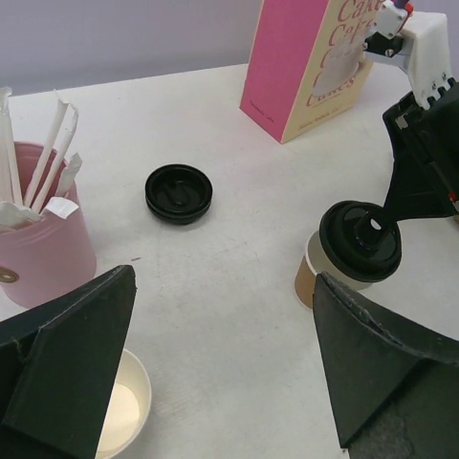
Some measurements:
Prompt: What width must the gripper clear to close on the black lid at (178, 190)?
Response: 0.09 m

Prompt: Find the depth of the pink cup.
Response: 0.34 m

Prompt: For this image, determine the depth of the black lid at (178, 190).
Response: 0.52 m

